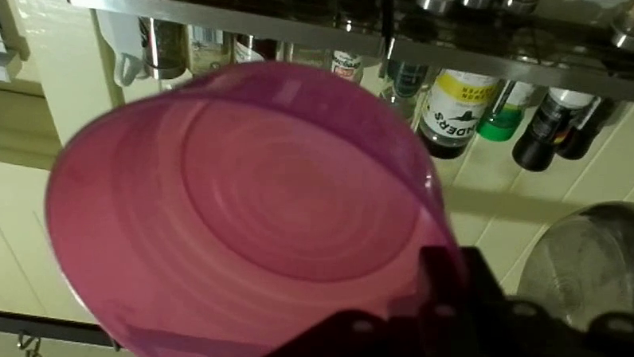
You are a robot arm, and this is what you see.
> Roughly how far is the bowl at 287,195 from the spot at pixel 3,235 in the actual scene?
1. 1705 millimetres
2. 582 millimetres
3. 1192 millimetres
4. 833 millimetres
3. 1192 millimetres
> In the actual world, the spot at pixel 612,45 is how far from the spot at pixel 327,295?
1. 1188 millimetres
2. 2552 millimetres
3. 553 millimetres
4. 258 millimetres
3. 553 millimetres
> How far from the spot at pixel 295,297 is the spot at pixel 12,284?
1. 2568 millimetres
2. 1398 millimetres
2. 1398 millimetres
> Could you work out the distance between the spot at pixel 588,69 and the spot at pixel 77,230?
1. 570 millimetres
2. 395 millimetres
1. 570 millimetres
